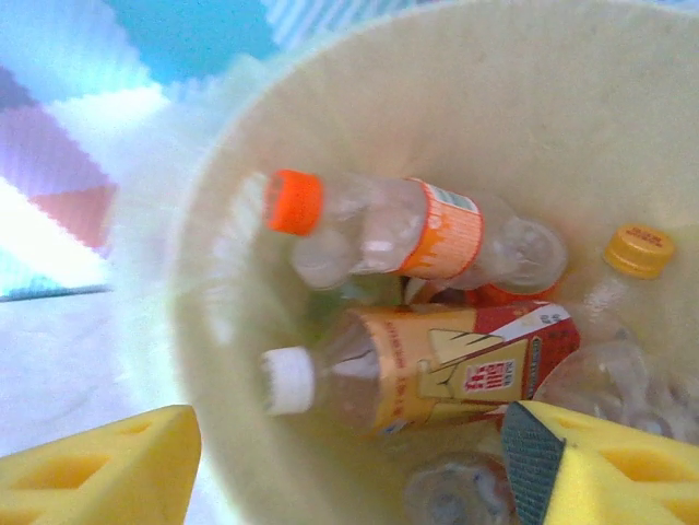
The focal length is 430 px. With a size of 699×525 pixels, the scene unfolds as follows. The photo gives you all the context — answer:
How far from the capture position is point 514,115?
24.8 cm

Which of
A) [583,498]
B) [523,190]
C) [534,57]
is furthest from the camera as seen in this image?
[523,190]

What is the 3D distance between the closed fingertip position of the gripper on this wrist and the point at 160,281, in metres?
0.10

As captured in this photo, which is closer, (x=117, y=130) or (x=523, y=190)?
(x=523, y=190)

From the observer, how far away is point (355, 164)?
0.827 feet

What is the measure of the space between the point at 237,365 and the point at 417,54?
176 mm

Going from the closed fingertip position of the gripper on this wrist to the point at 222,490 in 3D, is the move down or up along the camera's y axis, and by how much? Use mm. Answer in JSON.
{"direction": "down", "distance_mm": 37}

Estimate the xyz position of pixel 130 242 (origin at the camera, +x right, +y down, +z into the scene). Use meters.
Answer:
(-0.080, -0.008, 0.159)

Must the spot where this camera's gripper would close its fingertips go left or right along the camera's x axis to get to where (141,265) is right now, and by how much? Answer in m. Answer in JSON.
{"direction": "left", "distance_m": 0.076}

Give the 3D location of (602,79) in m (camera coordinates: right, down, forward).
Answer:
(0.132, -0.094, 0.217)

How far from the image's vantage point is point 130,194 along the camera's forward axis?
164 mm

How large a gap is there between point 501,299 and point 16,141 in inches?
14.69

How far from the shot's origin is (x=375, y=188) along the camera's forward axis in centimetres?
22.6

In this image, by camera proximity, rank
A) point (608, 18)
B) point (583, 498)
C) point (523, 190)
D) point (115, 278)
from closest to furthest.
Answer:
point (583, 498), point (115, 278), point (608, 18), point (523, 190)

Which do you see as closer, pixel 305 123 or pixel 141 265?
pixel 141 265

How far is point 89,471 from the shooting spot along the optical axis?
71 mm

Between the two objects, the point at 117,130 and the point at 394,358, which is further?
the point at 117,130

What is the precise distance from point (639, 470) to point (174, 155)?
17.8 centimetres

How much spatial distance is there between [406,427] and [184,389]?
11.2 cm

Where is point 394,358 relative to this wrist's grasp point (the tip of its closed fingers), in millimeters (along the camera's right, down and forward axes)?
(22, 9, 106)

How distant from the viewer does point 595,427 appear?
76 mm

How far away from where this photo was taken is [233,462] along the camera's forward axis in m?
0.15

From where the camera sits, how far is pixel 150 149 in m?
0.17

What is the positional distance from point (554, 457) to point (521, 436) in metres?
0.01

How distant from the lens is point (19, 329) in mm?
514

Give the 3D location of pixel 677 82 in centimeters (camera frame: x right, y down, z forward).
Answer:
(15.6, -8.5, 19.9)

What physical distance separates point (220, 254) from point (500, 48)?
177 millimetres
